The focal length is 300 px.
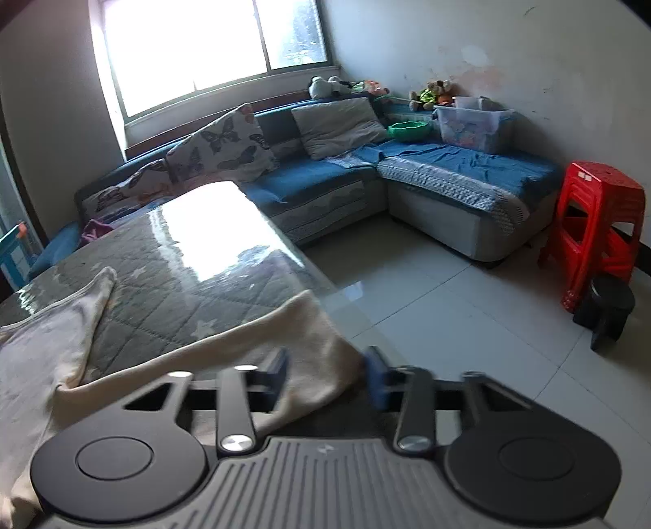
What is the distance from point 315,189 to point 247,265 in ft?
3.856

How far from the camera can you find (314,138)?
1773 millimetres

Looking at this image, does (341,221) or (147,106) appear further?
(147,106)

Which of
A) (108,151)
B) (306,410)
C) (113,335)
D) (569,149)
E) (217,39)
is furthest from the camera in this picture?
(217,39)

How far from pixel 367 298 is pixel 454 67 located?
1.544m

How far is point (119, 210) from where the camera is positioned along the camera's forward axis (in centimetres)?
134.3

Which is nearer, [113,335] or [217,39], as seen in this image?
[113,335]

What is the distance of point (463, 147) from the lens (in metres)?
1.424

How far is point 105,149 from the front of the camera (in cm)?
134.9

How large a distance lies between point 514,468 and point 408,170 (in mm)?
1418

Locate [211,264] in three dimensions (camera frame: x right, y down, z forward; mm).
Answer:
(-116, -18, 290)

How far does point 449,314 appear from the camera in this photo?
1.026 m

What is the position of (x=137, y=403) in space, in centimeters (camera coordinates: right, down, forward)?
(-5.5, 3.5, 7.0)

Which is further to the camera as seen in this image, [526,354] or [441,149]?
[441,149]

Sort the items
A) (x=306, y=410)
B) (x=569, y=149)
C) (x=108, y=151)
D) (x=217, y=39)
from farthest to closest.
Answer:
(x=217, y=39) > (x=108, y=151) > (x=569, y=149) > (x=306, y=410)

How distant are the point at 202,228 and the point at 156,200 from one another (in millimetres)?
1375

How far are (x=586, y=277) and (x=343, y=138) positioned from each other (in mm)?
1550

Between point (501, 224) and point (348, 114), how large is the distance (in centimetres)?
130.3

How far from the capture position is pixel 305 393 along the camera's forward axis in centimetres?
13.9

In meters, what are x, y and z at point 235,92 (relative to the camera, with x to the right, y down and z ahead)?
(-0.748, -1.568, 2.045)

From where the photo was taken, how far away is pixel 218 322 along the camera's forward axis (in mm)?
217

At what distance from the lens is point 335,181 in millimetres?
1404

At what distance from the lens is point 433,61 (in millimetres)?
1484
